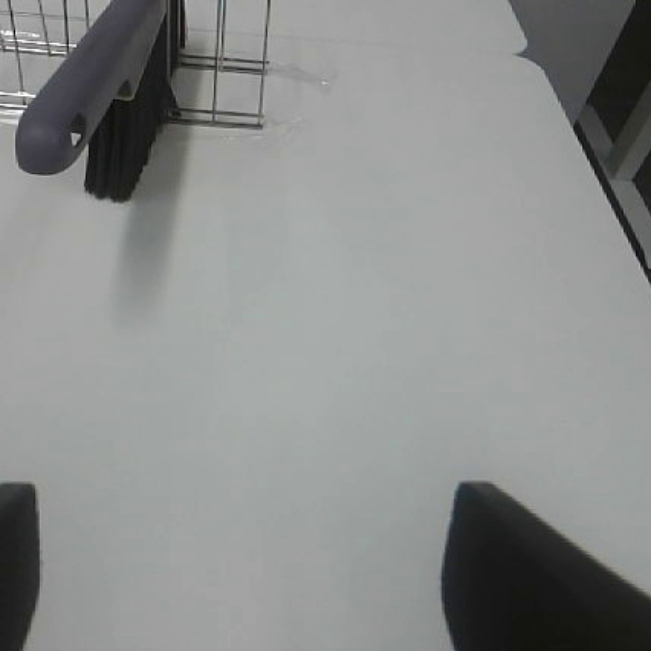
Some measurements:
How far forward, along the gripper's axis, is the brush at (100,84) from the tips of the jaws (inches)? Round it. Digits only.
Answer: 12
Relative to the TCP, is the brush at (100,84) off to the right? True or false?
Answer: False.
